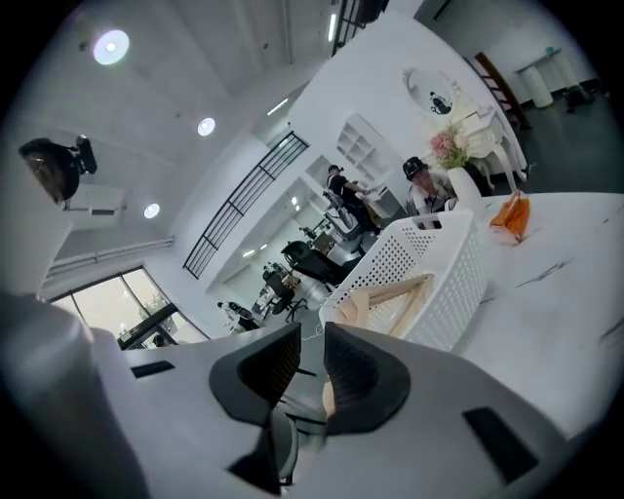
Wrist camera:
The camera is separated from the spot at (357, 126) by 6.3 feet.
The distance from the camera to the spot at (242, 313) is 12.8 feet.
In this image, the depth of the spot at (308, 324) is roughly 7.9 feet.
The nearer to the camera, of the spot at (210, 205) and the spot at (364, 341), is the spot at (364, 341).
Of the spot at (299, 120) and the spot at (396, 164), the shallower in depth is the spot at (396, 164).
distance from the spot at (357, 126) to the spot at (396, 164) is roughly 2.9 feet
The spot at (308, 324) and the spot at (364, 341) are 8.6 feet apart.
